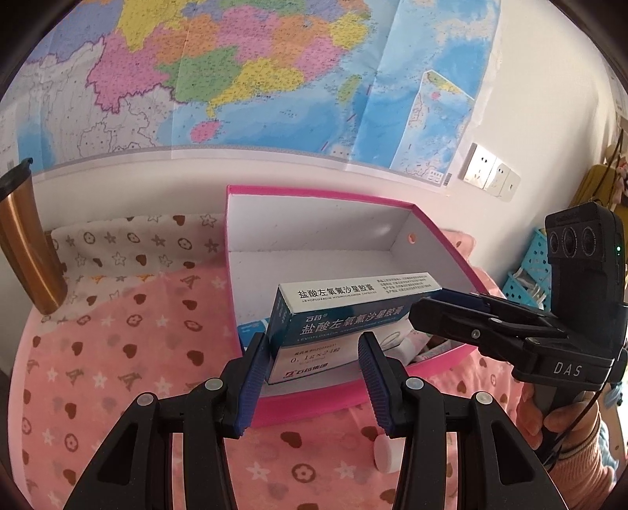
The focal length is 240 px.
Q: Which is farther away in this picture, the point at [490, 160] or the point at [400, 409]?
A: point at [490, 160]
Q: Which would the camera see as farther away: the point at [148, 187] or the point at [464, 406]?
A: point at [148, 187]
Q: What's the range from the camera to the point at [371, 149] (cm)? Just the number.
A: 30.1
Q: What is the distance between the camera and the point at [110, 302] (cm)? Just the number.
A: 21.5
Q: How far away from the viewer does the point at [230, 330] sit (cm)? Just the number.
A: 24.5
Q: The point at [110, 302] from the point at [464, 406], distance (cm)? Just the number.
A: 33.7
